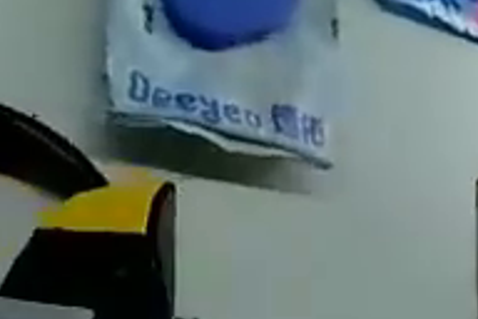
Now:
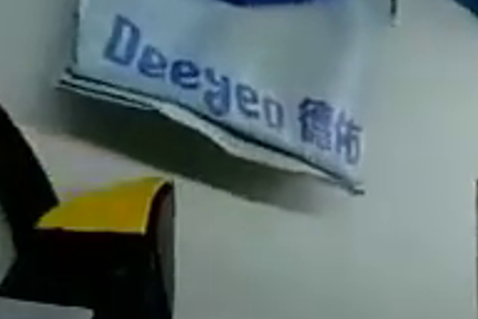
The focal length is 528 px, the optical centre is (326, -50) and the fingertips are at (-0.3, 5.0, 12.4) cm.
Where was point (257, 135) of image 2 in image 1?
[243, 135]
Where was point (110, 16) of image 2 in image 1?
[128, 72]
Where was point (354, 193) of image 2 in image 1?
[323, 167]
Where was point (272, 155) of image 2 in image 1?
[256, 147]
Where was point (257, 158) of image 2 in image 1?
[245, 150]
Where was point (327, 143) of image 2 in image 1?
[295, 133]
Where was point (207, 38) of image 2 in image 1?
[196, 76]
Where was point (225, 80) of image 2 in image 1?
[214, 102]
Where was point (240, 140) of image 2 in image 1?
[231, 140]
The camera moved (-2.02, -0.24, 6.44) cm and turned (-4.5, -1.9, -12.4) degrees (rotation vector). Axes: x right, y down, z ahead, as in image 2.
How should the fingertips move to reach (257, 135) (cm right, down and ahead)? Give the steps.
Match in image 1: (243, 135)
Lens distortion: large, but it mostly cancels out here
Without the rotation = (243, 135) rotated by (4.5, 1.9, 12.4) degrees = (230, 70)
Parallax in y = 70 - 135 = -65 px
Pixels from centre = 70 - (-50) = 120 px
Depth = (focal length · move down - pixels from centre · move ahead) / parallax = (528 · (-0.24) - 120 · 6.44) / (-65) = (-126.72 - 772.8) / (-65) = -899.52 / (-65) = 13.8 cm
Right of the camera ≈ -1.9 cm
Down from the camera ≈ 5.1 cm
Offset = (right, down, depth) - fingertips = (-1.9, 5.1, 13.8) - (-0.3, 5.0, 12.4) = (-1.6, 0.1, 1.4) cm
Is that point where the fingertips would close? maybe
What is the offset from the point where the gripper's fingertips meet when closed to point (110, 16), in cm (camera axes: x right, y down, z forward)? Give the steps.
Match in image 1: (128, 72)
Lens distortion: too large to triangulate
Estimated depth ≈ 13.0 cm
Right of the camera ≈ -5.7 cm
Down from the camera ≈ 1.7 cm
Offset = (right, down, depth) - fingertips = (-5.7, 1.7, 13.0) - (-0.3, 5.0, 12.4) = (-5.4, -3.3, 0.6) cm
Is that point where the fingertips would close? no
